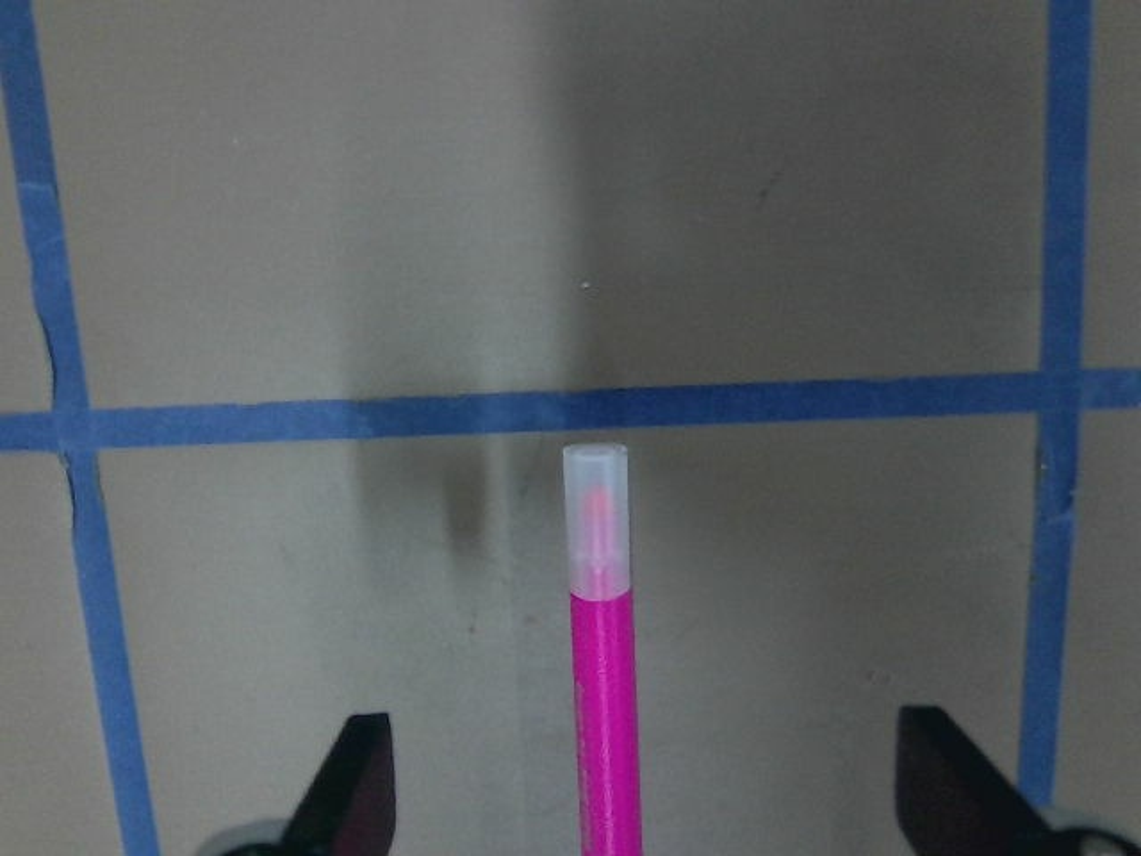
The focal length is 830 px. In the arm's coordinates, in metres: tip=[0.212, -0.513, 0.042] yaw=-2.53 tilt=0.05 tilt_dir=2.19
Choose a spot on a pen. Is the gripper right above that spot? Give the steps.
Pen: pixel (592, 471)
Spot straight below the gripper: (626, 635)
Gap right in the image ≈ -0.007 m
Gap up in the image ≈ 0.042 m
Image right, in the arm's axes = (cos(yaw), sin(yaw)) = (cos(-2.53), sin(-2.53)) = (-0.819, -0.574)
Image up, in the arm's axes = (-sin(yaw), cos(yaw)) = (0.574, -0.819)
Move = gap right * image right + gap up * image up = -0.007 * (-0.819, -0.574) + 0.042 * (0.574, -0.819) = (0.030, -0.030) m
Goal = tip + move = (0.212, -0.513) + (0.030, -0.030) = (0.242, -0.543) m
Length of the move = sqrt(0.030^2 + (-0.030)^2) = 0.042 m
Lined up (within 0.02 m)? 0.042 >= 0.02, so no
